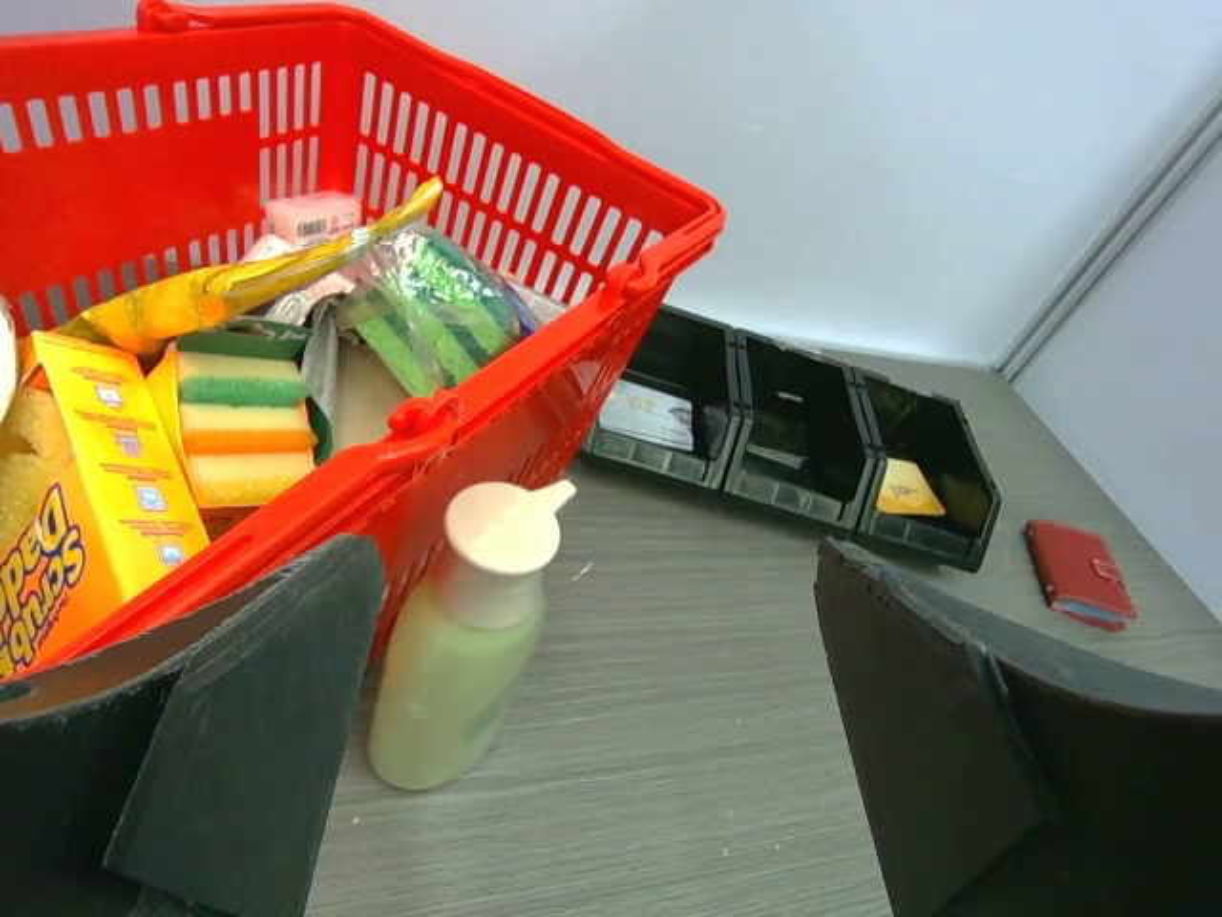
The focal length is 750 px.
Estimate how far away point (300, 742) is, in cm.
10.9
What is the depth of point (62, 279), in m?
0.419
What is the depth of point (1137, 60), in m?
0.757
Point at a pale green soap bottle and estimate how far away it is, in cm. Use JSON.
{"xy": [468, 629], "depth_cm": 31.3}
